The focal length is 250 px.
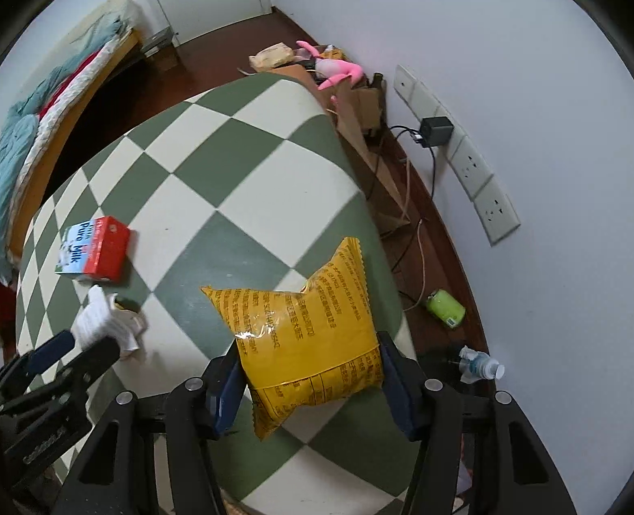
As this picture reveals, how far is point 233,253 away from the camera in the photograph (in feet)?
0.525

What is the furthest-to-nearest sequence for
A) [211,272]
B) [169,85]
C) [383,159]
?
[169,85]
[383,159]
[211,272]

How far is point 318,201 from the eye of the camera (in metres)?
0.167

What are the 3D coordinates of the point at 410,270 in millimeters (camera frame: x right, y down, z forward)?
(225, 30, 576)

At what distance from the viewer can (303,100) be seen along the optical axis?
204mm

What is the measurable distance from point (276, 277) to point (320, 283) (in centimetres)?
5.5

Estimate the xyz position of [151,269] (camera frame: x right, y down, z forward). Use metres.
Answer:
(-0.127, 0.008, 0.162)

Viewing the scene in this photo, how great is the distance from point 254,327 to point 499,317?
0.487m

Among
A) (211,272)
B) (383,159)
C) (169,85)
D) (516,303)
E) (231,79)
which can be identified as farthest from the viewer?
(169,85)

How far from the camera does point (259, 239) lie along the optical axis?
16.1cm

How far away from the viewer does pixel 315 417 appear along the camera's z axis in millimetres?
124

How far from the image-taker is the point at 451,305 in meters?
0.491

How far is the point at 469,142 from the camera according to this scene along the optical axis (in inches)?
13.34

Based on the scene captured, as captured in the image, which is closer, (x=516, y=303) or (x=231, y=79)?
(x=516, y=303)

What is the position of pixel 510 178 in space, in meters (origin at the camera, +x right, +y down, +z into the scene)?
(0.291, -0.124, 0.279)

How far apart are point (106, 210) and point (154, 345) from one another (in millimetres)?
161

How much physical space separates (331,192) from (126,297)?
180mm

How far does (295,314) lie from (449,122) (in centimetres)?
45.0

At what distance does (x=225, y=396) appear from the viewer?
0.226ft

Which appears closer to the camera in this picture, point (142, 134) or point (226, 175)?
point (226, 175)

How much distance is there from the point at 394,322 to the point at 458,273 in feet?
1.506

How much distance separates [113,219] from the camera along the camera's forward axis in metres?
0.154
